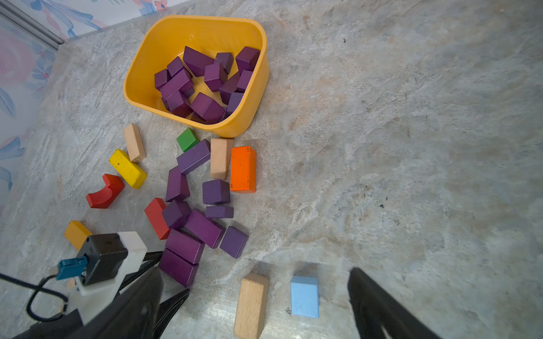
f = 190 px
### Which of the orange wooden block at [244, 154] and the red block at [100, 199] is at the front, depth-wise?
the orange wooden block

